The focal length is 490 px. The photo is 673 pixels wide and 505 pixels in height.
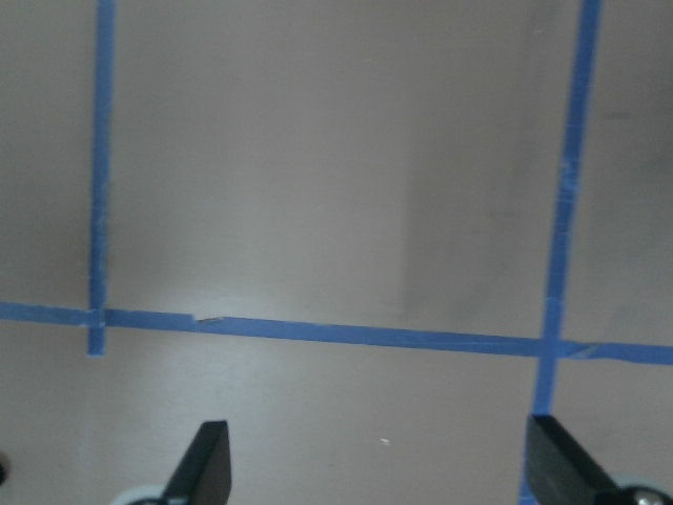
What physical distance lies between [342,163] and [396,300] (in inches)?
3.06

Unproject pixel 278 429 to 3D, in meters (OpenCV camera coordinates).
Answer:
(-0.034, 0.099, 0.273)

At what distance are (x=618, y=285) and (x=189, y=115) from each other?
0.786 feet

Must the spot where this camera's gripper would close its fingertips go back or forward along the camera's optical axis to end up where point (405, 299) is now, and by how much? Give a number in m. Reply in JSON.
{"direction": "forward", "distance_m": 0.100}

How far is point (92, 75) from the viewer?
10.11 inches

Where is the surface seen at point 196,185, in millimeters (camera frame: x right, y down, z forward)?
(-76, -36, 260)

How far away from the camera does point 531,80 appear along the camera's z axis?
24.3 centimetres

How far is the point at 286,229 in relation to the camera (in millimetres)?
260

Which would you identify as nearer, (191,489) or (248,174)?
(191,489)

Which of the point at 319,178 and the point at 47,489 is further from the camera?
the point at 47,489

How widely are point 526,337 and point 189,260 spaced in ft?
0.605

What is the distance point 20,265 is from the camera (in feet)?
0.892

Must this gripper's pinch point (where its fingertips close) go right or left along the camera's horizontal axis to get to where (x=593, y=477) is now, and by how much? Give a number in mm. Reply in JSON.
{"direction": "right", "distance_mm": 46}

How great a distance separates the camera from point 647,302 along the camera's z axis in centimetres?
25.2

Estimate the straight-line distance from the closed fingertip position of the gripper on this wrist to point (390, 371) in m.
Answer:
0.107

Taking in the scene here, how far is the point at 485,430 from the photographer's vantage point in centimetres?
26.6

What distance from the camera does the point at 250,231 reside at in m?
0.261

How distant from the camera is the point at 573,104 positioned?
9.58 inches

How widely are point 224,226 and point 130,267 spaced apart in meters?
0.057

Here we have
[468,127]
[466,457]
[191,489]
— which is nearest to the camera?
[191,489]

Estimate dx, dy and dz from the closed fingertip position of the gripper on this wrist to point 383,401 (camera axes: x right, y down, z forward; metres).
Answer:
(0.013, 0.024, 0.107)

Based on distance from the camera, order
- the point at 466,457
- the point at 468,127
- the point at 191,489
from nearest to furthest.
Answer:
the point at 191,489, the point at 468,127, the point at 466,457

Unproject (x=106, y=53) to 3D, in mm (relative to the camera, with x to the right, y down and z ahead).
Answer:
(-121, -104, 255)

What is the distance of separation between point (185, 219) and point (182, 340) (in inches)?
2.64

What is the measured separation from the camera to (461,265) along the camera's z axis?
0.256 m

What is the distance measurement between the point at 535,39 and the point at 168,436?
11.34 inches

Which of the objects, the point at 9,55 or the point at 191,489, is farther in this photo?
the point at 9,55
